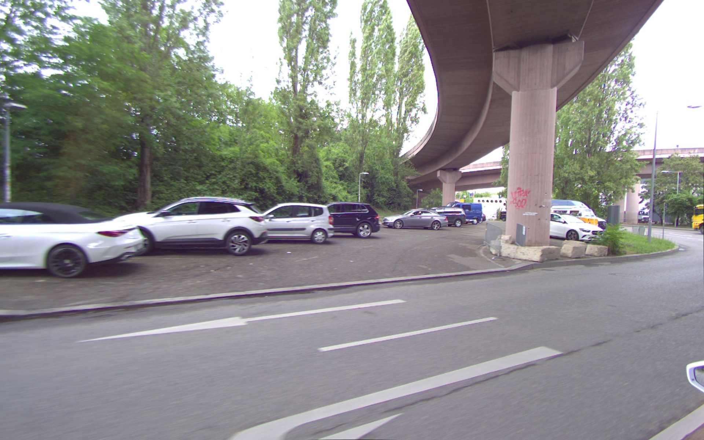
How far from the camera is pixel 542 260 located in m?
12.4

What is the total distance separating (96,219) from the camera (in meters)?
7.72

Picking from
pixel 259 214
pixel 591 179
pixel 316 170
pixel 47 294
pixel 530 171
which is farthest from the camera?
pixel 591 179

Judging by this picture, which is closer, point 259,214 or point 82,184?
point 259,214

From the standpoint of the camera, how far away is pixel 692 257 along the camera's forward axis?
52.0 feet

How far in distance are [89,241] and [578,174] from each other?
5267 cm

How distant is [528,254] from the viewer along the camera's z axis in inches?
495

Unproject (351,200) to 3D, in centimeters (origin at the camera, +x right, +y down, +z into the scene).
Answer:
(-29, -205, 3499)

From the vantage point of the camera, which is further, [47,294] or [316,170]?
[316,170]

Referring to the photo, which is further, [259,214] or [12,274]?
[259,214]

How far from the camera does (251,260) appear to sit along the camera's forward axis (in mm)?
9897

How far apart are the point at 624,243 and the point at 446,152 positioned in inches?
1520

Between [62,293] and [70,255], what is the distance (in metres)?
1.34

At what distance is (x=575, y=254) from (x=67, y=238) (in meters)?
16.0

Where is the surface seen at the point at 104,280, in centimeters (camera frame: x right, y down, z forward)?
(-508, 113, 733)

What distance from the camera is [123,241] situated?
308 inches

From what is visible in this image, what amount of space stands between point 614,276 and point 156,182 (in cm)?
2113

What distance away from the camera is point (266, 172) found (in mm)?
23767

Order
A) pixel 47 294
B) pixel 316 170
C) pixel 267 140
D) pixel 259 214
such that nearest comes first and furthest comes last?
pixel 47 294 < pixel 259 214 < pixel 267 140 < pixel 316 170

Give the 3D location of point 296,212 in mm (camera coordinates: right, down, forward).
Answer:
(-2441, -394, 15190)

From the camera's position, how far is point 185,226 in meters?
10.2

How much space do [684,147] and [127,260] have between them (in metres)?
86.3

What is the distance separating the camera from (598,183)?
46281 mm
